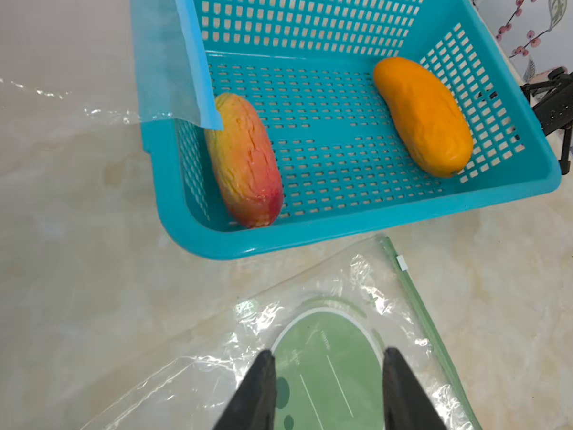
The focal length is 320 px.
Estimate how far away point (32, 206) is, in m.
0.226
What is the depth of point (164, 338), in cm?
22.5
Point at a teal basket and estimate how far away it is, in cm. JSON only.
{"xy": [295, 13], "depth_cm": 33.6}
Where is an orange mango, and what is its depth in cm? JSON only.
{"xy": [241, 153], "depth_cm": 24.0}
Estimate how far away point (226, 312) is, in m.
0.245
